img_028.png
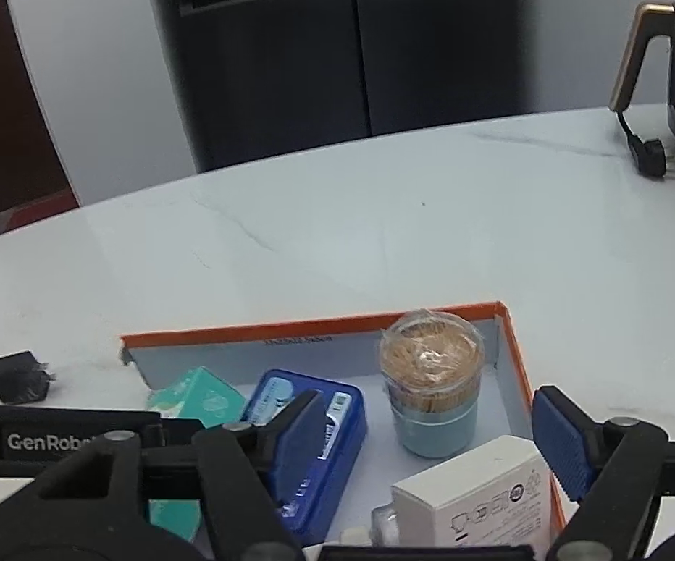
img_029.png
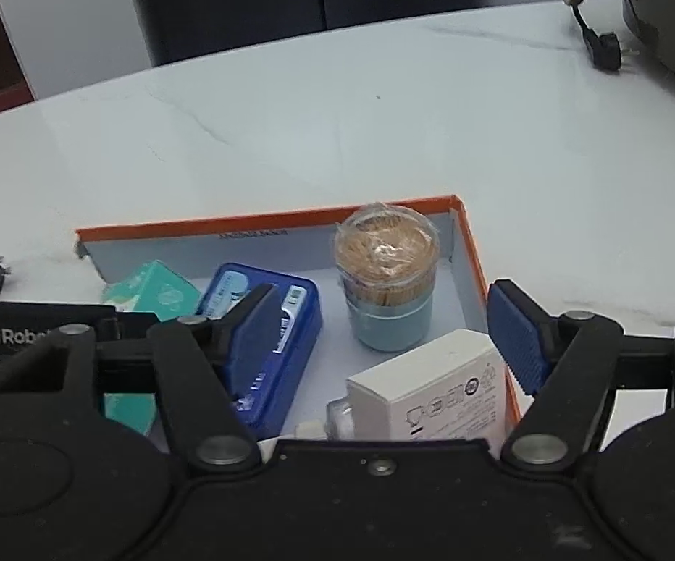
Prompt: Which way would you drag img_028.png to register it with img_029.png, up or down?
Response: up

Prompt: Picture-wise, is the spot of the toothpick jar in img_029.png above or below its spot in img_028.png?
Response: above

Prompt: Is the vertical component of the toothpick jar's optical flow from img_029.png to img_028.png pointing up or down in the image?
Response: down

